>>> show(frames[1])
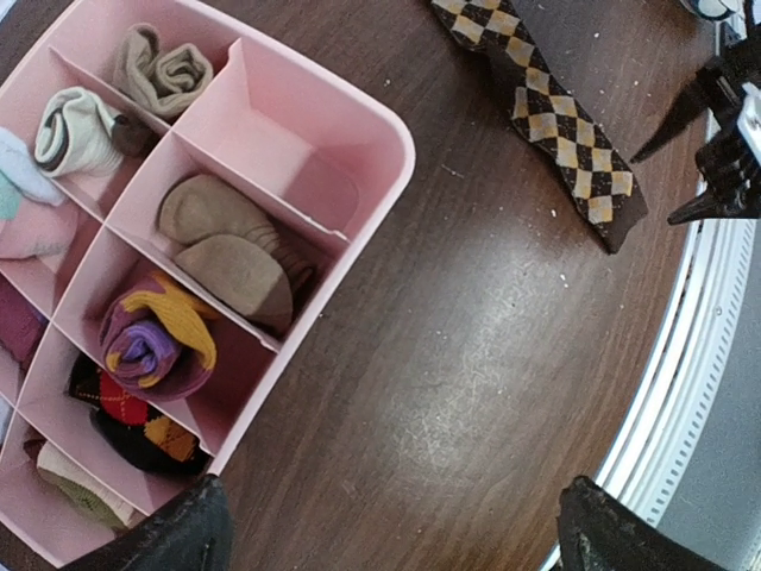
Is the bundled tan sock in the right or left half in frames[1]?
left
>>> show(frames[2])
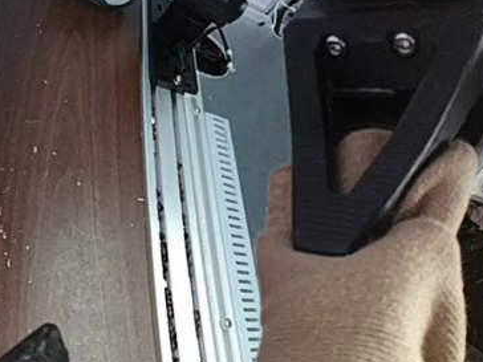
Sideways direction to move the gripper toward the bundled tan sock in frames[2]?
right
